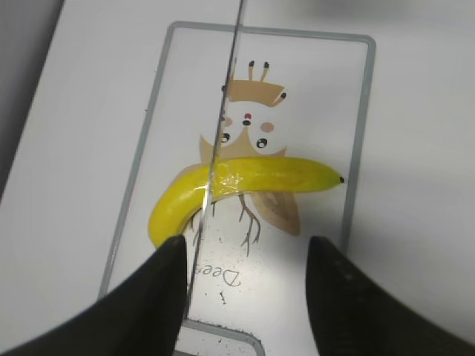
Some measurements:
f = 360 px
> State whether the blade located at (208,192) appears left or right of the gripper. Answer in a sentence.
Relative to the end effector, the blade located at (208,192) falls on the left.
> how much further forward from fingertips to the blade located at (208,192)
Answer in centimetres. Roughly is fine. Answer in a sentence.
The fingertips would draw level with the blade located at (208,192) after a forward move of 20 cm.
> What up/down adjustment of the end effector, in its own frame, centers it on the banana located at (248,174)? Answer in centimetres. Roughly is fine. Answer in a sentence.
For the arm to point straight at the banana located at (248,174), its up/down shift in the gripper frame is 5 cm down.
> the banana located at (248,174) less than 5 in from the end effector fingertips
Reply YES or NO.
NO
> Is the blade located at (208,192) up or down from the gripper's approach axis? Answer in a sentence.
In the end effector's frame, the vertical direction toward the blade located at (208,192) is down.
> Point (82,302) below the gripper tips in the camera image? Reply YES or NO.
YES.
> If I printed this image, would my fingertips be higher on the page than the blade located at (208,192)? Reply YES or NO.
NO.
